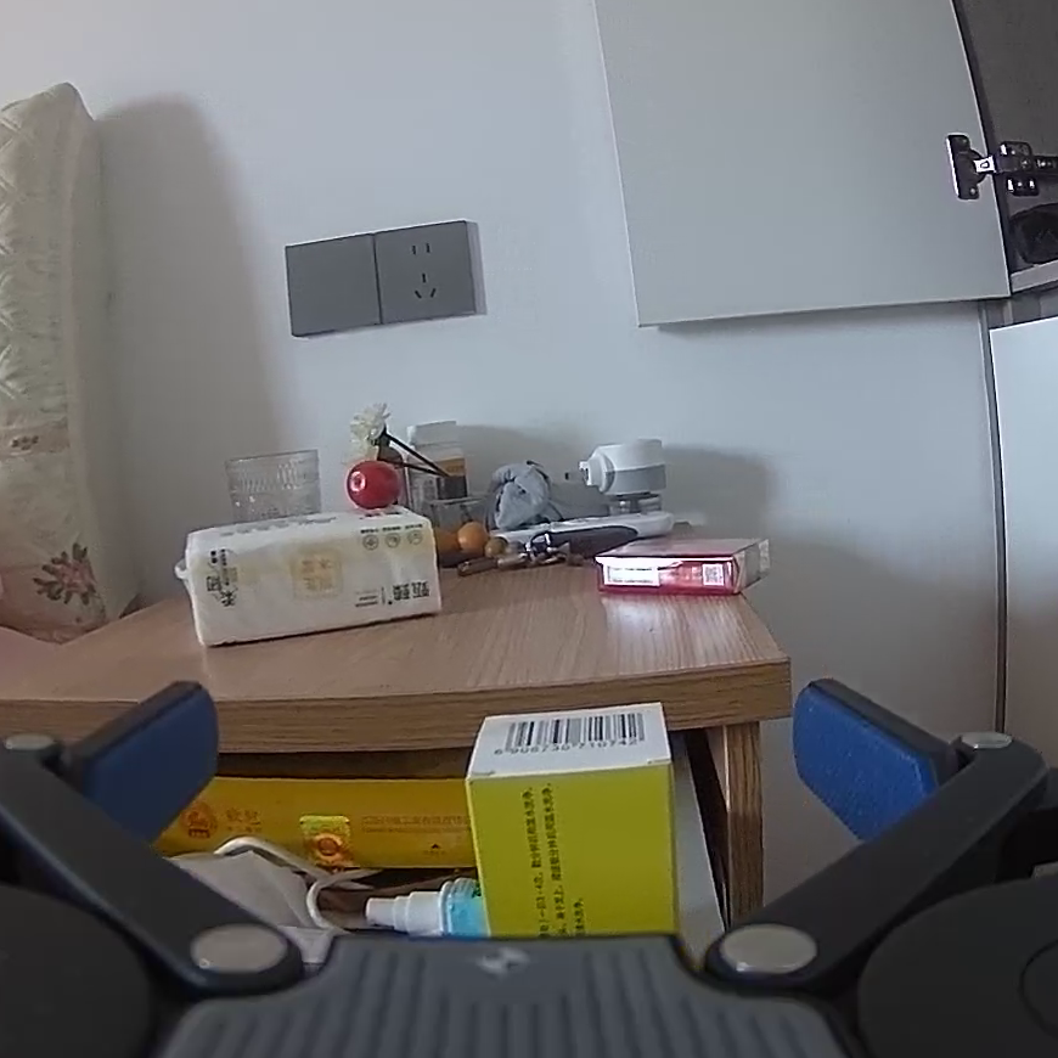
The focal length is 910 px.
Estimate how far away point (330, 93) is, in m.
0.808
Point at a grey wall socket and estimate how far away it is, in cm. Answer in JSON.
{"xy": [386, 277], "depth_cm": 81.5}
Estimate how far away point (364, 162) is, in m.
0.811
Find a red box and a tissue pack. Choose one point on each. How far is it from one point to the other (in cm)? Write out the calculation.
Red box: at (681, 567), depth ~ 48.3 cm
Tissue pack: at (316, 573), depth ~ 47.9 cm
Difference across the image ~ 19.7 cm
Depth difference = 48.3 - 47.9 = 0.4 cm
Straight-line distance = sqrt(difference across the image**2 + depth difference**2) = sqrt(19.7**2 + 0.4**2) = 19.7 cm
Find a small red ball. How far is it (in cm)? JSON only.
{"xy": [373, 484], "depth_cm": 54.2}
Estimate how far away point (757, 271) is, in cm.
76.4
